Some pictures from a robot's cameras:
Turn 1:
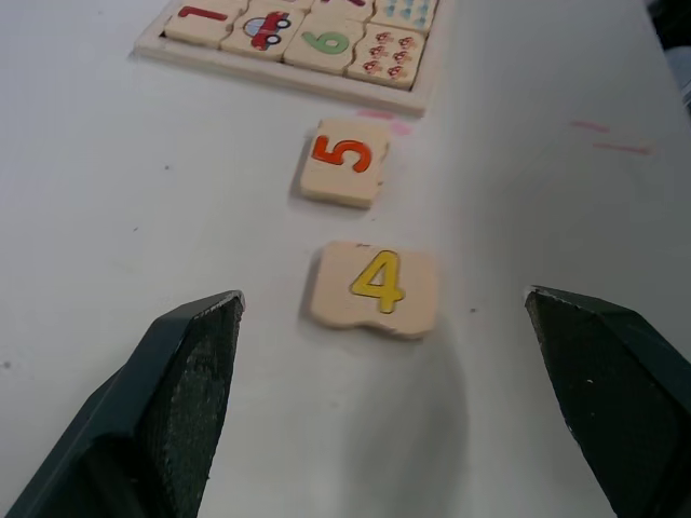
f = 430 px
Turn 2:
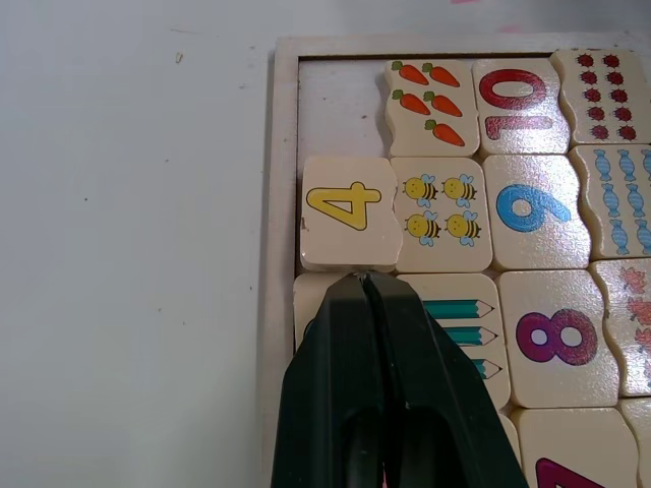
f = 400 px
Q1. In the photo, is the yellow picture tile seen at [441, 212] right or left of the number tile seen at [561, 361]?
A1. Left.

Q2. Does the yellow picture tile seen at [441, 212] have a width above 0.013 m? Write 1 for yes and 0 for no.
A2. 1

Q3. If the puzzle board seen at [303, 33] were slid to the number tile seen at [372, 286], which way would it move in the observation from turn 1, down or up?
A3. Down.

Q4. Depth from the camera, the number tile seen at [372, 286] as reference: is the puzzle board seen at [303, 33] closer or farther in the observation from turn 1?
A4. Farther.

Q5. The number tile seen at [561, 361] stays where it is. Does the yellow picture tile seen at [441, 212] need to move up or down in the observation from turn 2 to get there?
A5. Down.

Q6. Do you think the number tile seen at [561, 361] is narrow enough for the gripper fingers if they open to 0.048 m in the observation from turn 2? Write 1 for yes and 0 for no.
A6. 1

